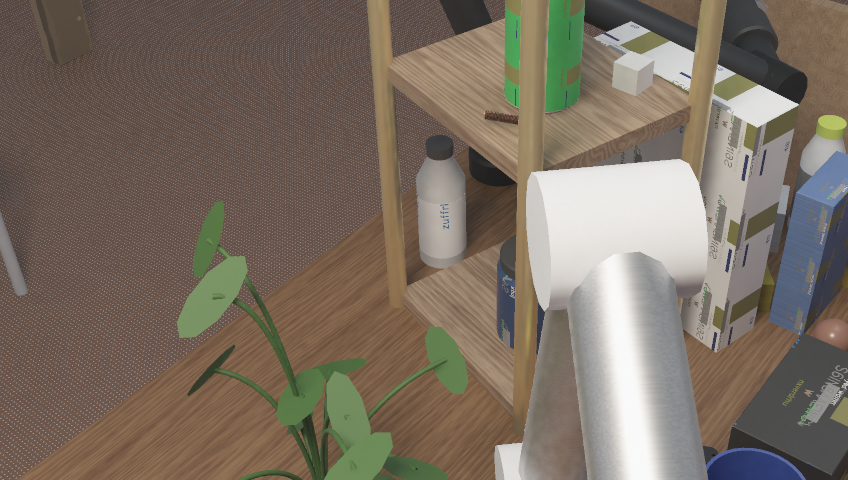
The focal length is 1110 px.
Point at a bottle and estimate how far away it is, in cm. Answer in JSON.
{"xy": [441, 205], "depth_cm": 121.2}
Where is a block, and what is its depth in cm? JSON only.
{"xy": [633, 73], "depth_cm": 96.3}
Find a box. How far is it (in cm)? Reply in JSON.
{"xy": [814, 248], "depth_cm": 109.3}
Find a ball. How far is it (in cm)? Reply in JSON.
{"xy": [833, 333], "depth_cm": 111.3}
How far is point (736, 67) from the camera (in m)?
1.247
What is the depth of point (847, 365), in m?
1.045
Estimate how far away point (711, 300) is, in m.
1.119
